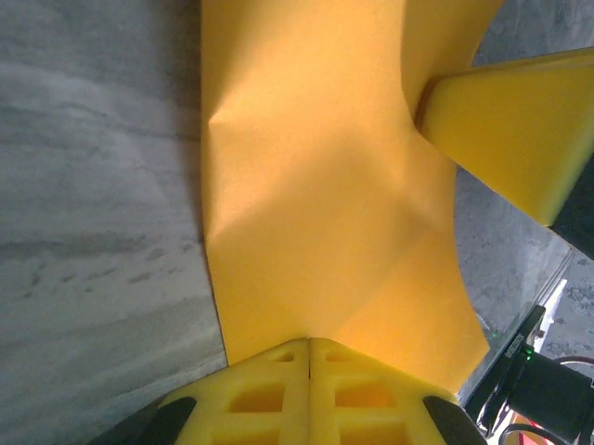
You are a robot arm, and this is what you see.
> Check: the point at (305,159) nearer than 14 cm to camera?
Yes.
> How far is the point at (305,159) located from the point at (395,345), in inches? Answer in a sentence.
The point at (305,159) and the point at (395,345) are 3.6 in apart.
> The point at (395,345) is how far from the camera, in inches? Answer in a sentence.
In camera coordinates, the point at (395,345) has a depth of 5.3 in.
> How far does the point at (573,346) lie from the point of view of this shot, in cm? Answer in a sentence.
The z-distance from the camera to the point at (573,346) is 60.7 cm.
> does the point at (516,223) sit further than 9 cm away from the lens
Yes.
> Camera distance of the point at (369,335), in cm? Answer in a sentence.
From the viewpoint of this photo, the point at (369,335) is 11.6 cm away.
